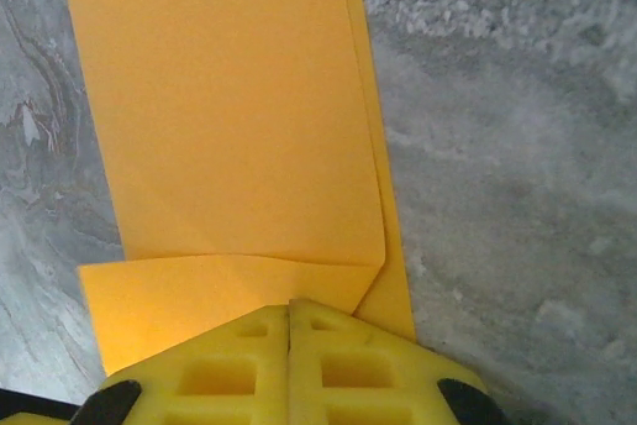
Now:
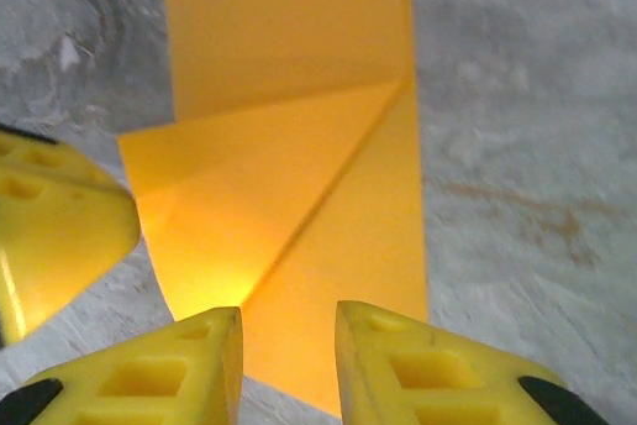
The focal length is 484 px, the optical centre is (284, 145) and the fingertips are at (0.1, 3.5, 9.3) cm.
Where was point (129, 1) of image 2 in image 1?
[72, 76]
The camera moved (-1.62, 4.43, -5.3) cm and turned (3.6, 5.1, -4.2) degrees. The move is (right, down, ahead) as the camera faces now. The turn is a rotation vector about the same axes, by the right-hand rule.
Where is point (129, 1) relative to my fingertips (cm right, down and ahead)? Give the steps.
Same point in image 1: (72, 76)
Lens distortion: small
Without the rotation = (72, 76) rotated by (-3.6, -5.1, 4.2) degrees = (25, 87)
Shift in x = 25 - 129 = -104 px
Pixels from centre = 25 - 284 = -259 px
Depth = (focal length * move right - pixels from centre * move ahead) / shift = (484 * (-1.62) - (-259) * (-5.3)) / (-104) = (-784.08 - 1372.7) / (-104) = -2156.78 / (-104) = 20.7 cm
Right of the camera = (x - centre x) * depth / focal length = (129 - 284) * 20.7 / 484 = -6.6 cm
Down from the camera = (y - centre y) * depth / focal length = (1 - 145) * 20.7 / 484 = -6.2 cm
Offset = (right, down, depth) - fingertips = (-6.6, -6.2, 20.7) - (0.1, 3.5, 9.3) = (-6.7, -9.7, 11.4) cm
Would closing now pinch that exact spot? no
